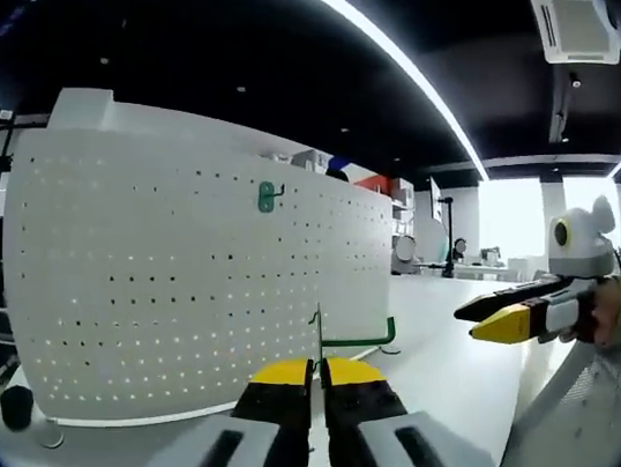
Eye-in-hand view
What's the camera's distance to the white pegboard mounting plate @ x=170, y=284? 24.7 cm
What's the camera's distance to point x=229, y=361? 29.1 cm
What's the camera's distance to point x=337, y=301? 43.6 cm
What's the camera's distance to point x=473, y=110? 258.9 cm
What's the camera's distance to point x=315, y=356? 39.9 cm
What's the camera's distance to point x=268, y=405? 6.3 cm
